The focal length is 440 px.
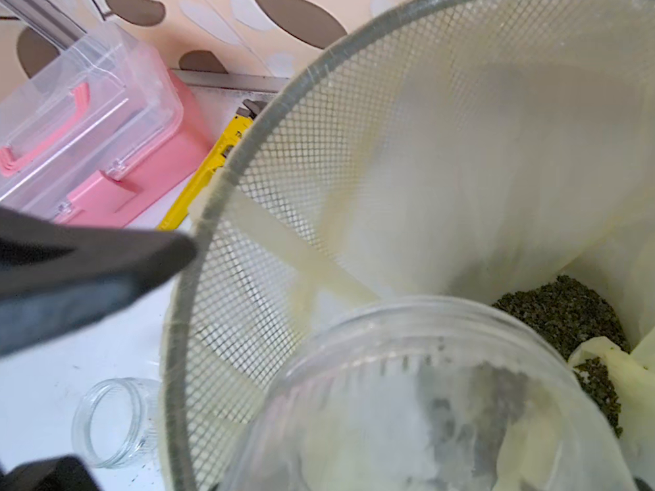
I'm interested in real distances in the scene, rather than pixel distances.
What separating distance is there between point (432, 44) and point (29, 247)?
0.184 m

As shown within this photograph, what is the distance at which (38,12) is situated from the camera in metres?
0.748

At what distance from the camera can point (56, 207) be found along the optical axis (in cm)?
60.8

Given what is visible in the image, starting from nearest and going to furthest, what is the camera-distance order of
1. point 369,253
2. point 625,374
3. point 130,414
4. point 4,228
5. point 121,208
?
1. point 4,228
2. point 625,374
3. point 369,253
4. point 130,414
5. point 121,208

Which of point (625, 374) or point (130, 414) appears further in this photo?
point (130, 414)

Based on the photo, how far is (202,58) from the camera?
702 mm

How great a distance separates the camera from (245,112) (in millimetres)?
624

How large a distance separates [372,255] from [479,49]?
0.416 ft

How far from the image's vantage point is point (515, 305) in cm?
37.5

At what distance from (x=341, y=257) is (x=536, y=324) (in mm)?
214

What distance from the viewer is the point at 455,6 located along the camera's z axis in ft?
0.641

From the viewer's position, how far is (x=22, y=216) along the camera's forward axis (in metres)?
0.089

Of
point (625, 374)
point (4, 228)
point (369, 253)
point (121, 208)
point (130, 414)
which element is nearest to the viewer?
point (4, 228)

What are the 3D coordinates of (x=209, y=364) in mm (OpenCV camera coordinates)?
(-46, 46, 196)

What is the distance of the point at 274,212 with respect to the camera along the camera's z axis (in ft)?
0.725

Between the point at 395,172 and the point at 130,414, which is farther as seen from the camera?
the point at 130,414

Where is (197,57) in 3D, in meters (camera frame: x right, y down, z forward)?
(-0.177, -0.254, 0.706)

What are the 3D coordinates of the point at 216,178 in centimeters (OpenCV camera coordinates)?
(-4.7, -2.8, 21.7)

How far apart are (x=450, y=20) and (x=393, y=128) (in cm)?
5.8

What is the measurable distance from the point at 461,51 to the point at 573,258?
198 mm

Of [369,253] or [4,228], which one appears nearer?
[4,228]

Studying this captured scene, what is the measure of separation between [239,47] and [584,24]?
53.6cm

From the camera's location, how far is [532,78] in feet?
0.674
